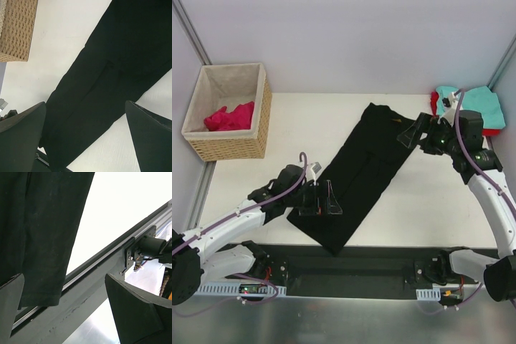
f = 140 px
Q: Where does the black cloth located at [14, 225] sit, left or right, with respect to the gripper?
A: left
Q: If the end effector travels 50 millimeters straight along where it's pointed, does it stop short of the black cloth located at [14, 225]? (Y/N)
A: Y
